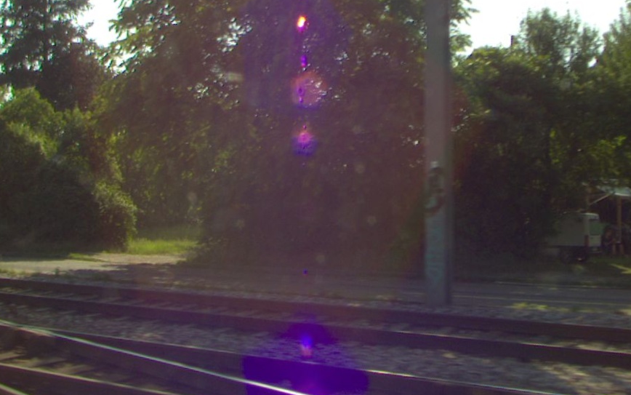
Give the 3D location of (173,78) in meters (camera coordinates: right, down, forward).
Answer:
(-3.79, -3.05, 18.85)

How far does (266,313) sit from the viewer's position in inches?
438

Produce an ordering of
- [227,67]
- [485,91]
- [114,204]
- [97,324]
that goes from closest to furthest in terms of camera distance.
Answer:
[97,324], [485,91], [227,67], [114,204]

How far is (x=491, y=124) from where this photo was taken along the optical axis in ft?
56.9

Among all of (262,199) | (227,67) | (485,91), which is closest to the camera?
(485,91)

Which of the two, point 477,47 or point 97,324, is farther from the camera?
point 477,47

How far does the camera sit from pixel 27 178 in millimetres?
26927

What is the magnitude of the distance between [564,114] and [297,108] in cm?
748

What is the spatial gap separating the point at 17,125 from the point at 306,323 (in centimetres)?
2439

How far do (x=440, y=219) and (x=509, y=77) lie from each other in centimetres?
941

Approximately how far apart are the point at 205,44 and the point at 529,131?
8.83m

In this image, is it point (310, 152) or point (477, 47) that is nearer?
point (310, 152)

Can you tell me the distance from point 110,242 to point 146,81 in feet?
35.9

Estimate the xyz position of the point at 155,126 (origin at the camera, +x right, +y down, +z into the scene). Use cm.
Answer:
(-454, -191, 2009)

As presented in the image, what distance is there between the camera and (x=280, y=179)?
1792cm

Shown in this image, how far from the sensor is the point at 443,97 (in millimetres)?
10851

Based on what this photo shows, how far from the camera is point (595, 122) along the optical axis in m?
18.6

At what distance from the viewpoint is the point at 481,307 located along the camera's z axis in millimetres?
12189

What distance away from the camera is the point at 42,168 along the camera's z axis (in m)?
26.9

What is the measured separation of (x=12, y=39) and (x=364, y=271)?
3976 centimetres

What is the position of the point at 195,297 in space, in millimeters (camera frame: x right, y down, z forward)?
(-2026, 1616, 11954)

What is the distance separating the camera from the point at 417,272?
57.5 ft

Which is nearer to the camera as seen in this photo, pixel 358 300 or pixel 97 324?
pixel 97 324
